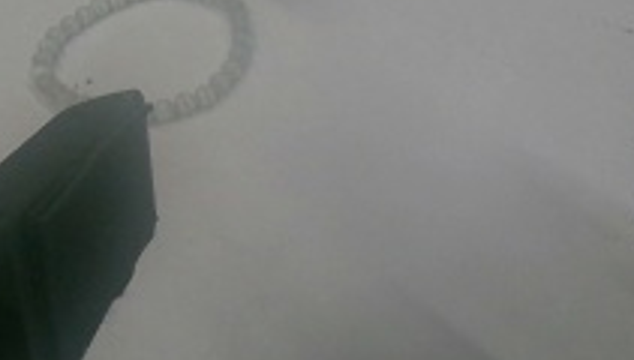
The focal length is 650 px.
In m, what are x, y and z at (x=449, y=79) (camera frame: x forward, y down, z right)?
(0.176, -0.028, 0.036)

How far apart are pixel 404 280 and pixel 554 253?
0.110 ft

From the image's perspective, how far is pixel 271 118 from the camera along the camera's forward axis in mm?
174

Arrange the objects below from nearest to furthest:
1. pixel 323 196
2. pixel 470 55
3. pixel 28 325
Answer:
pixel 28 325
pixel 323 196
pixel 470 55

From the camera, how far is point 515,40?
0.183 m

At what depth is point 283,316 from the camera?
0.140 metres

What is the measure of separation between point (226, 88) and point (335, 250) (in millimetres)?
60

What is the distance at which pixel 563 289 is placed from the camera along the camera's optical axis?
0.450 ft

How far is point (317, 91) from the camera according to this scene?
0.178 meters

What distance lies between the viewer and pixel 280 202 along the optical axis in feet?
0.516

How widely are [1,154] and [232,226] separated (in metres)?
0.069

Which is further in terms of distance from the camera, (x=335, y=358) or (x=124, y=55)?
(x=124, y=55)

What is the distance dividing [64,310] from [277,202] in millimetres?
84

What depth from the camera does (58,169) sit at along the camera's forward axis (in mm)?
79

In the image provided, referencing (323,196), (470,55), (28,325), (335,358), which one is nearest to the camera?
(28,325)

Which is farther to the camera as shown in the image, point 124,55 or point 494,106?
point 124,55

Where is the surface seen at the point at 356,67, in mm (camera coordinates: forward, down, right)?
(182, -32, 11)

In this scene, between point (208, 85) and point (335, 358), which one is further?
point (208, 85)

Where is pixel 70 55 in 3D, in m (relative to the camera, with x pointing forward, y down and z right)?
(0.196, -0.038, -0.074)

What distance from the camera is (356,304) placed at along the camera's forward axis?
0.459ft

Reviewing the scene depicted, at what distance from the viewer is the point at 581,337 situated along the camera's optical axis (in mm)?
131

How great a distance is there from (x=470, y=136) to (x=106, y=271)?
0.103 metres

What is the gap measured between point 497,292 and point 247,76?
9.0 centimetres
